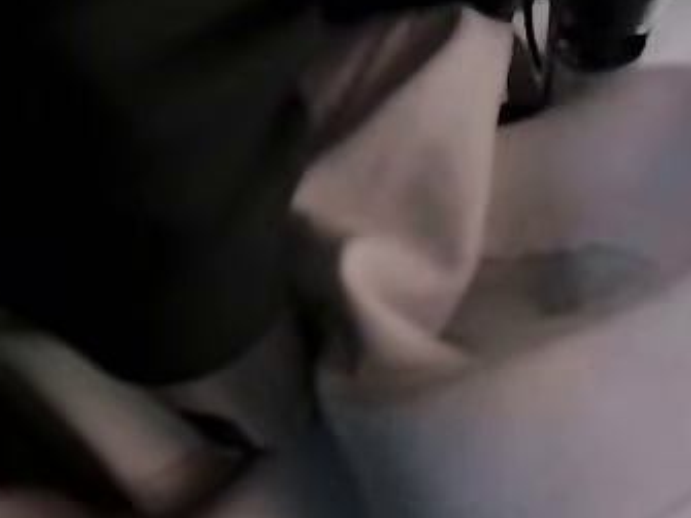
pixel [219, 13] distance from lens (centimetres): 7.1
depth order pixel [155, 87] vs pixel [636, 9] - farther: pixel [636, 9]
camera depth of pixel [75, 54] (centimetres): 6.7
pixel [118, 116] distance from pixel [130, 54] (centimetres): 1.0
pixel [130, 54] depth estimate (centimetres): 6.7
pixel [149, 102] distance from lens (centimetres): 7.2
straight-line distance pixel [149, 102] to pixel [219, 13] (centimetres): 1.1
